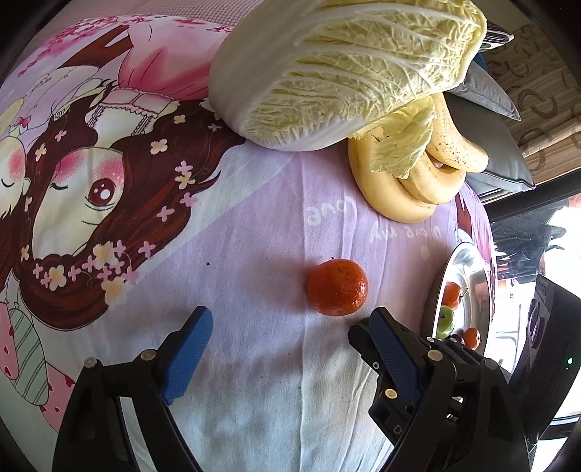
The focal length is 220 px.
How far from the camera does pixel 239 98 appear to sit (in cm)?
9.9

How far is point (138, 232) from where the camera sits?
10.7cm

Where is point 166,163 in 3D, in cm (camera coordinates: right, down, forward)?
(-7.9, -5.6, 12.0)

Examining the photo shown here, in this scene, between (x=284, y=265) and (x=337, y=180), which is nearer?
(x=284, y=265)

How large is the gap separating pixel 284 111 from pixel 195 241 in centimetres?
8.8

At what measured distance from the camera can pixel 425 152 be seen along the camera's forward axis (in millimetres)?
157

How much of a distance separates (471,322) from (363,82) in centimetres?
37.8

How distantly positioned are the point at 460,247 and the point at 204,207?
26.9 cm

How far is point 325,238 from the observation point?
0.159m

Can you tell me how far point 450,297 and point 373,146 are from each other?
0.605 feet

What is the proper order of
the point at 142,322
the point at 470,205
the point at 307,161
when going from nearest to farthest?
the point at 142,322, the point at 307,161, the point at 470,205

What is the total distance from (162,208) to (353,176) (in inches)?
5.78

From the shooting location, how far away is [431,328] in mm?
180

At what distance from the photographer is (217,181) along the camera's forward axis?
0.133 m

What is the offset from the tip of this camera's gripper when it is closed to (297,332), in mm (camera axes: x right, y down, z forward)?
(6, 20, 9)

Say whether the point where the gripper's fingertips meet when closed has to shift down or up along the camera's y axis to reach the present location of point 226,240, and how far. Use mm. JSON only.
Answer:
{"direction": "up", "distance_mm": 40}

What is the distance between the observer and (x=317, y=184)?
16.4cm

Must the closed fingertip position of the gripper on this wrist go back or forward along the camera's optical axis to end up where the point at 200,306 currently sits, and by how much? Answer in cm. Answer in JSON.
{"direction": "back", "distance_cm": 2.3}

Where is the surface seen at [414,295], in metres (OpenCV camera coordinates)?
(0.126, 0.047, 0.197)

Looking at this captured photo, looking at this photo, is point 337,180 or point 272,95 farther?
point 337,180

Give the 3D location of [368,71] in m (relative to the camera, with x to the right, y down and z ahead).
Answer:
(0.032, -0.072, 0.065)

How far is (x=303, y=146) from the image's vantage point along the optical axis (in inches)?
5.34

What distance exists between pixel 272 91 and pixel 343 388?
20.2cm

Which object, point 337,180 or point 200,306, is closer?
point 200,306

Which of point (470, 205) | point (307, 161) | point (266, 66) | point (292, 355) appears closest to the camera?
point (266, 66)

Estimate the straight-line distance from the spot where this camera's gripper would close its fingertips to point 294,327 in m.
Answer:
0.018

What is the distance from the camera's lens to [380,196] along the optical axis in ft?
0.570
